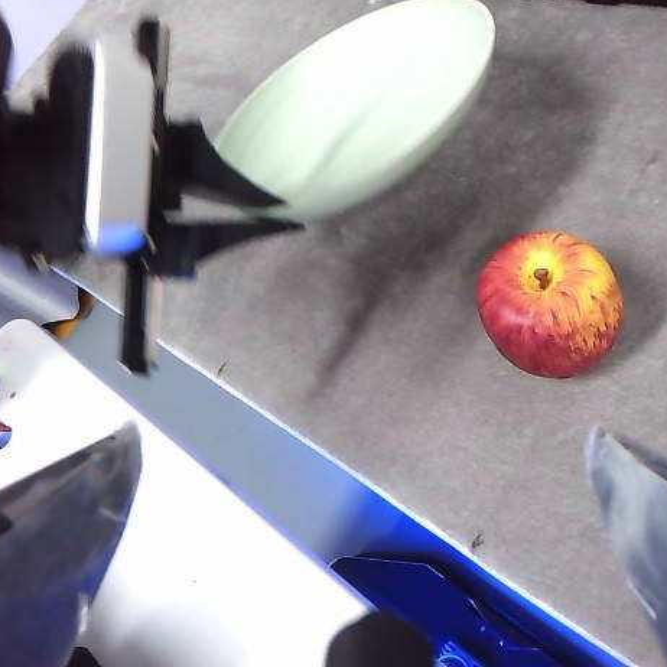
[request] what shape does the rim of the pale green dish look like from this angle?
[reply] It looks like a long oval.
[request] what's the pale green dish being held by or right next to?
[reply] a black gripper's fingers
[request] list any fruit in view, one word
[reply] apple
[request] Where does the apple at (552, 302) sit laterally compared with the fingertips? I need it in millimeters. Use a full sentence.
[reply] In the left-right direction, the apple at (552, 302) is displaced from the claw by 87 millimeters to the right.
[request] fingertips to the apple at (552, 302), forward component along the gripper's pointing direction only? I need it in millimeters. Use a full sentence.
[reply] The axial distance from the jaws to the apple at (552, 302) is 175 millimeters.
